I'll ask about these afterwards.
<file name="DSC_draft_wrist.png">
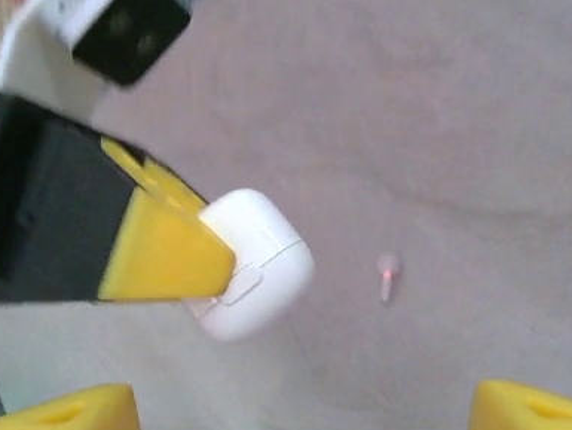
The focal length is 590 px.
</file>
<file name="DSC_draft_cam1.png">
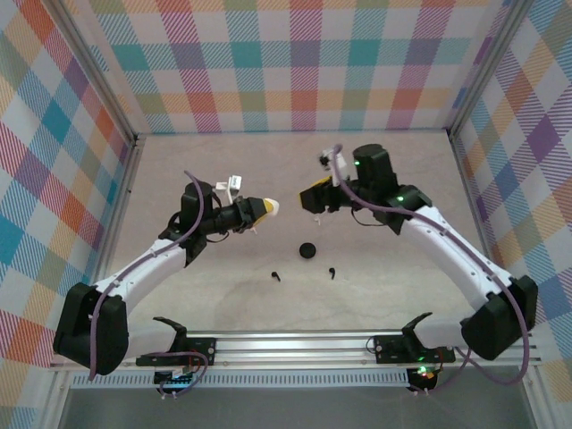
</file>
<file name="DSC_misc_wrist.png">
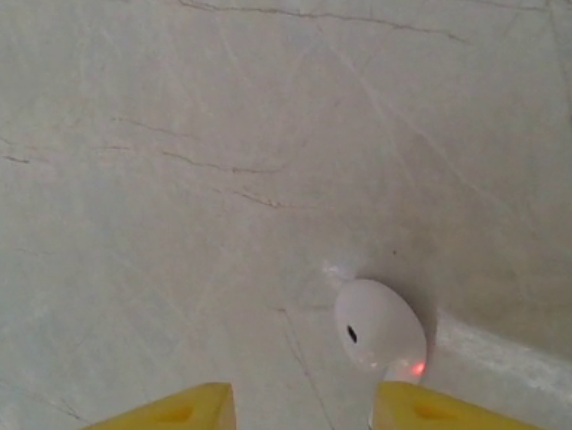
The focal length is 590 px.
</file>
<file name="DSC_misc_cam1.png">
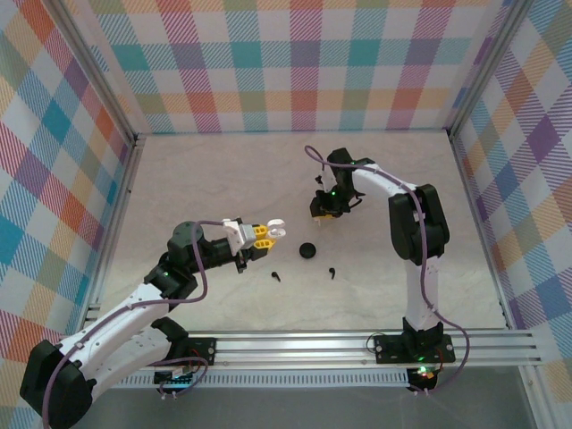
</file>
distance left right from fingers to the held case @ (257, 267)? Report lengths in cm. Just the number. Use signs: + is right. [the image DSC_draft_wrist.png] -1.3
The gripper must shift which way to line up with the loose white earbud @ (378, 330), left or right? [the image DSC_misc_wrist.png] right
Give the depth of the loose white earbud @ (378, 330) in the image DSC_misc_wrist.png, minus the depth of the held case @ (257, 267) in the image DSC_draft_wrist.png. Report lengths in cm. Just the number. -7.4
